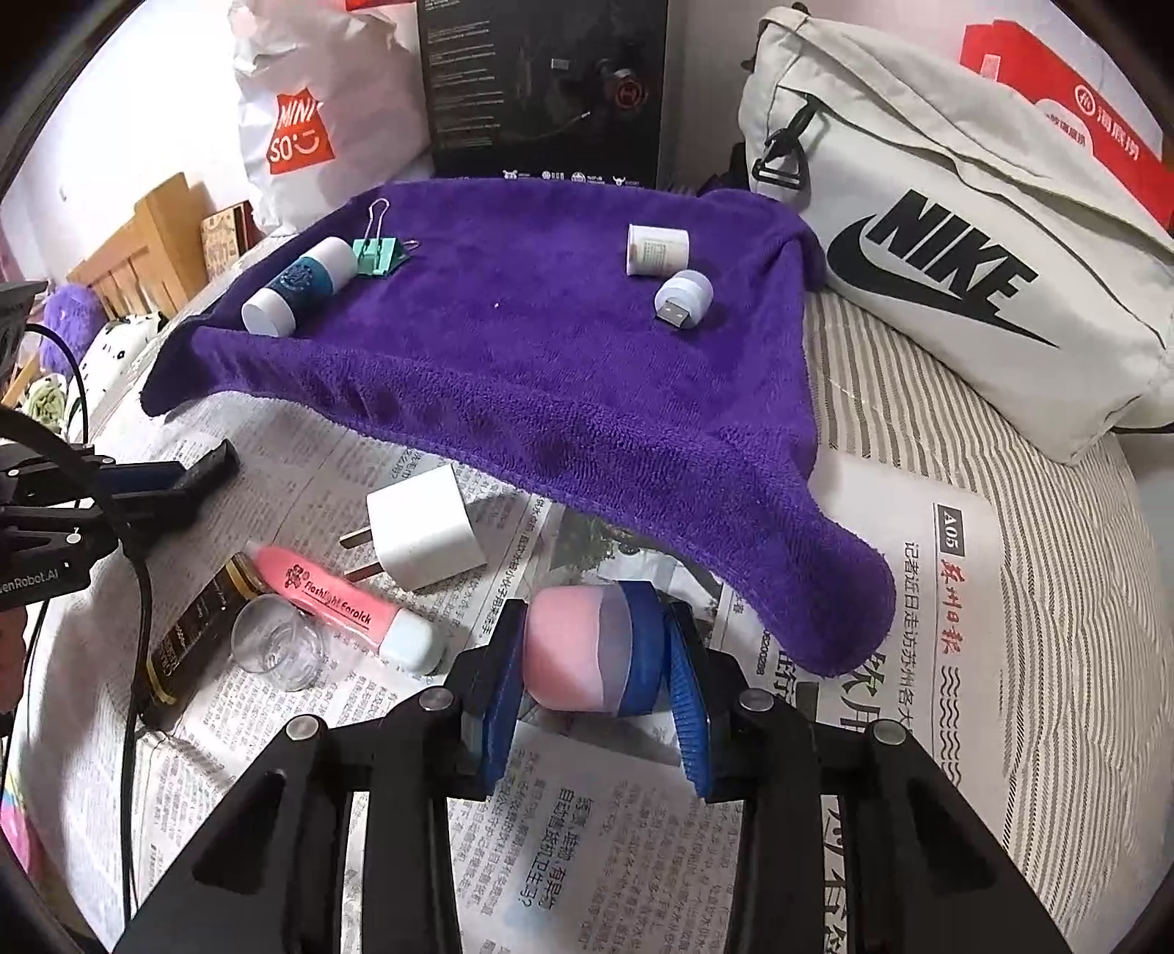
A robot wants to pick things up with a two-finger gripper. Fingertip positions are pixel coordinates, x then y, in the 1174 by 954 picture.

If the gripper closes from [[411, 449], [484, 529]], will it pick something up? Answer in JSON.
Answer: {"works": false, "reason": "finger_hits_object"}

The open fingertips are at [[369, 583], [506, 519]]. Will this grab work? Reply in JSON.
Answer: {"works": true}

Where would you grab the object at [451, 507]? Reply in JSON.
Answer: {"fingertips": [[360, 569], [508, 514]]}

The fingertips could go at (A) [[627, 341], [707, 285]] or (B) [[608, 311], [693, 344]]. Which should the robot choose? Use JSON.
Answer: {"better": "A", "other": "slips"}

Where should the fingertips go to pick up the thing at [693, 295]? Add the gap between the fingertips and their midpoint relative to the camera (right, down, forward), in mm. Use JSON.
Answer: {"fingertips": [[643, 299], [722, 332]], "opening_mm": 43, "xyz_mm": [39, -86, 195]}

